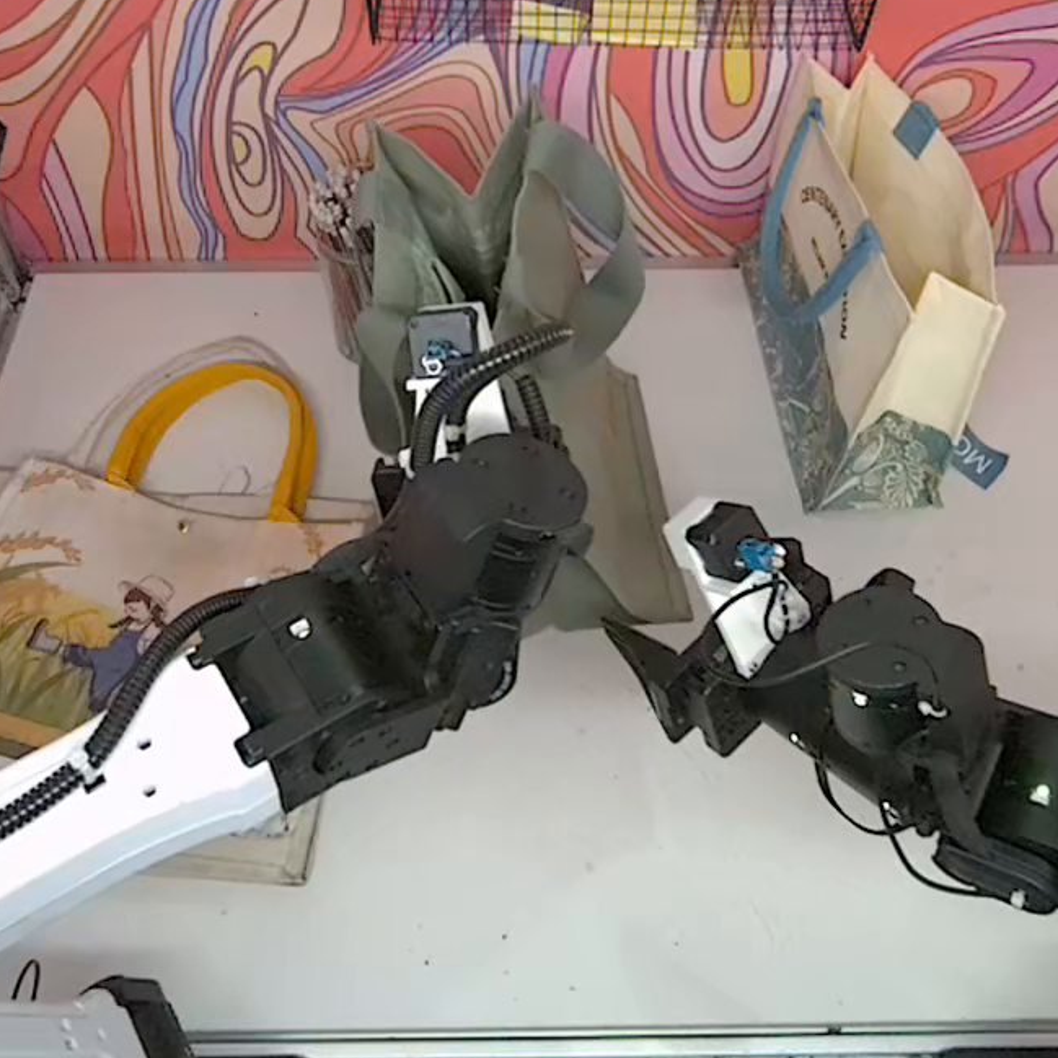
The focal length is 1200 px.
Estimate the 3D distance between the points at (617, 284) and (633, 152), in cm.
39.1
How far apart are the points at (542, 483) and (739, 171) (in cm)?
76.7
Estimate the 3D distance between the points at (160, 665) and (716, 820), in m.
0.543
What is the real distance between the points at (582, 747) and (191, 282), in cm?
65.4
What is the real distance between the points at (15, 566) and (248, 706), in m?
0.576
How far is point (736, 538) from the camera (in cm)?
60.0
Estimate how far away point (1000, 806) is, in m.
0.552
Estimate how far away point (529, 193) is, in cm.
71.3
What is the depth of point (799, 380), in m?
1.103
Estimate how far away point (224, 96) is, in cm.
111.9
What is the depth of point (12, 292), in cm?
125.0
